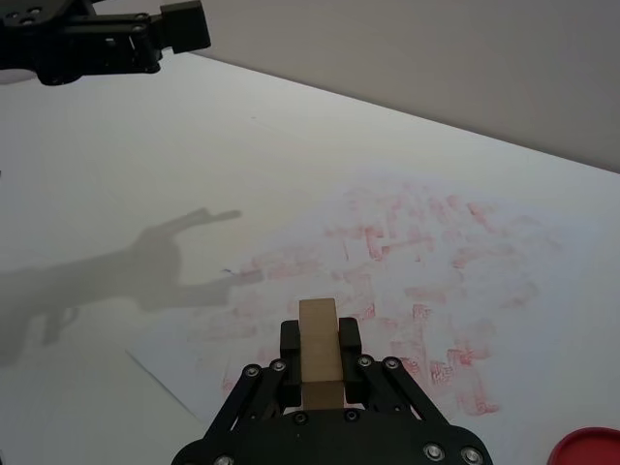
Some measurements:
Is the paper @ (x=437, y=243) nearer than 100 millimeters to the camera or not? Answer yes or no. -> No
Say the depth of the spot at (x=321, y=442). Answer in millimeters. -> It's roughly 100 millimeters from the lens.
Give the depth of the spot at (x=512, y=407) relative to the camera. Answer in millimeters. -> It's roughly 200 millimeters from the lens.
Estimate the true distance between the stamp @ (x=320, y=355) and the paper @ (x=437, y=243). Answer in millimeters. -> Straight line: 179 millimeters.
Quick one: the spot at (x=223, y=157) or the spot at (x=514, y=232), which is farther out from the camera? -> The spot at (x=223, y=157) is further away.
